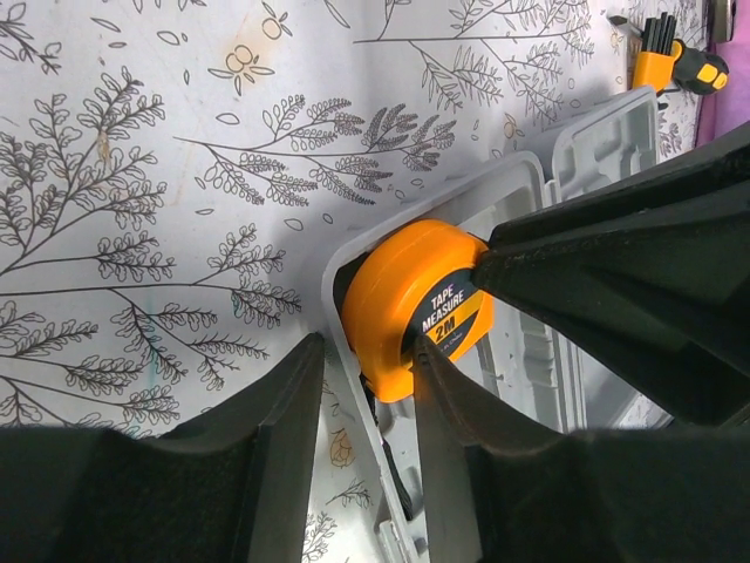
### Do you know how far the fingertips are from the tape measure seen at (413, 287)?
Estimated at 2.7 centimetres.

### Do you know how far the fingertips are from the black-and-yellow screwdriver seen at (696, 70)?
Estimated at 32.3 centimetres.

